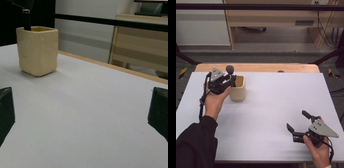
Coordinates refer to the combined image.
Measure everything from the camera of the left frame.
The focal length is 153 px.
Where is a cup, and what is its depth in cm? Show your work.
Location: (37, 51)
Edges: (17, 51), (56, 51)
Size in pixels = 56 - 17 = 39 px
Physical size: about 9.8 cm
Distance = focal length * physical size / size in pixels = 153 * 9.8 / 39 = 38.4 cm
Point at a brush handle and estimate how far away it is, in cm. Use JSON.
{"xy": [26, 21], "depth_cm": 36.6}
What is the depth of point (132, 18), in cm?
129.8
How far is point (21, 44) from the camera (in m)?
0.365
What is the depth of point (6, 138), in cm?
20.5
